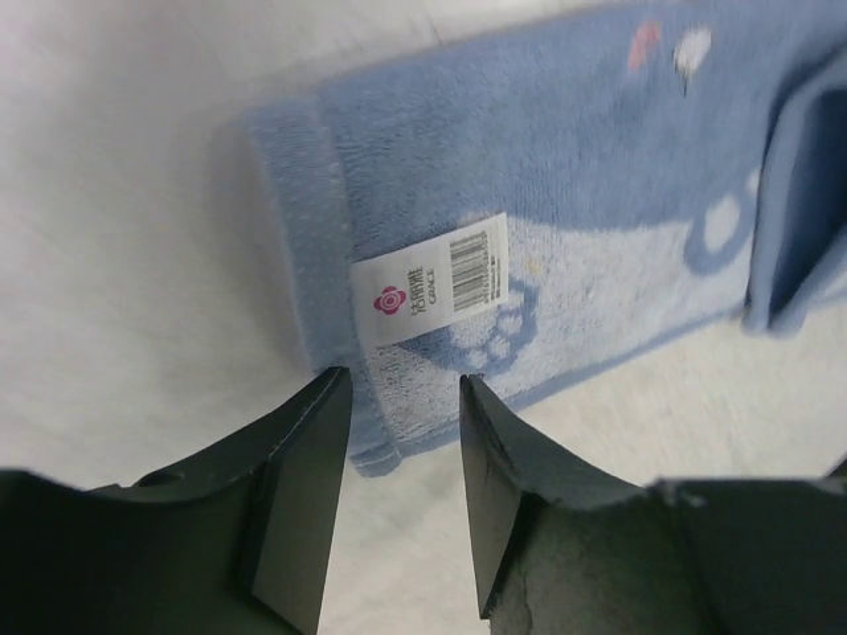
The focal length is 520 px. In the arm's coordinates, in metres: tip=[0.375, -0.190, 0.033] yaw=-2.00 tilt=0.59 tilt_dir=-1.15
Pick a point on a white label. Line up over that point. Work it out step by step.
White label: at (416, 290)
Spot straight below the gripper: (390, 365)
Gap right in the image ≈ 0.008 m
Gap up in the image ≈ 0.024 m
Image right, in the arm's axes = (cos(yaw), sin(yaw)) = (cos(-2.00), sin(-2.00)) = (-0.416, -0.909)
Image up, in the arm's axes = (-sin(yaw), cos(yaw)) = (0.909, -0.416)
Move = gap right * image right + gap up * image up = 0.008 * (-0.416, -0.909) + 0.024 * (0.909, -0.416) = (0.018, -0.017) m
Goal = tip + move = (0.375, -0.190) + (0.018, -0.017) = (0.393, -0.207) m
Distance to move = sqrt(0.018^2 + (-0.017)^2) = 0.025 m
Lined up before moving (within 0.02 m)? 0.025 >= 0.02, so no
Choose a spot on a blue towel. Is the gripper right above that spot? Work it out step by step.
Blue towel: at (613, 128)
Spot straight below the gripper: (390, 365)
Gap right in the image ≈ 0.069 m
Gap up in the image ≈ 0.067 m
Image right, in the arm's axes = (cos(yaw), sin(yaw)) = (cos(-2.00), sin(-2.00)) = (-0.416, -0.909)
Image up, in the arm's axes = (-sin(yaw), cos(yaw)) = (0.909, -0.416)
Move = gap right * image right + gap up * image up = 0.069 * (-0.416, -0.909) + 0.067 * (0.909, -0.416) = (0.032, -0.091) m
Goal = tip + move = (0.375, -0.190) + (0.032, -0.091) = (0.407, -0.281) m
Distance to move = sqrt(0.032^2 + (-0.091)^2) = 0.096 m
Lined up (within 0.02 m)? 0.096 >= 0.02, so no
